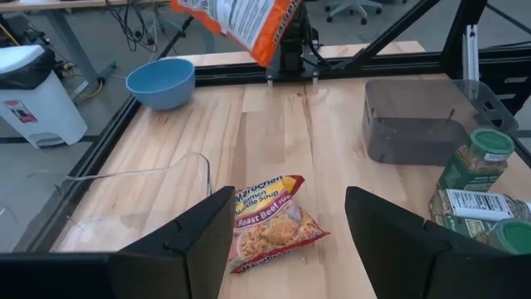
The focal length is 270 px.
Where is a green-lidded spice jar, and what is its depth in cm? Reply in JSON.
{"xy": [476, 165], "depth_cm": 31.7}
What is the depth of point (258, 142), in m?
0.500
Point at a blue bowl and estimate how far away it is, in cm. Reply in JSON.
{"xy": [152, 82], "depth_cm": 61.3}
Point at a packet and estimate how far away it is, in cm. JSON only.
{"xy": [275, 227], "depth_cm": 32.7}
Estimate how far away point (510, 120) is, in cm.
37.4
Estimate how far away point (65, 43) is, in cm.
214.4
